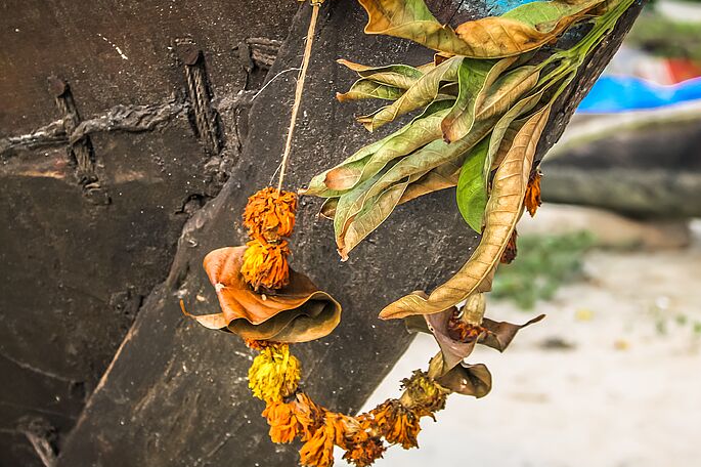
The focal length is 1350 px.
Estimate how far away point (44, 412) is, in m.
1.401
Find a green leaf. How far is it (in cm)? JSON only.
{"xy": [507, 26], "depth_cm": 94.5}
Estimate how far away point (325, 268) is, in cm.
114.7
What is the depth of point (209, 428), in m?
1.246
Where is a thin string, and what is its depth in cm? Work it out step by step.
Pixel: (298, 90)
Opposite edges: (279, 190), (316, 4)
Apparent span = √((316 − 279)² + (190 − 4)²) = 190 px
True span ≈ 14.8 cm
Distance = focal length × true span / apparent span = 1350 × 14.8 / 190 = 105.2 cm
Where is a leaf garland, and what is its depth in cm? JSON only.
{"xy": [464, 117], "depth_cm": 96.3}
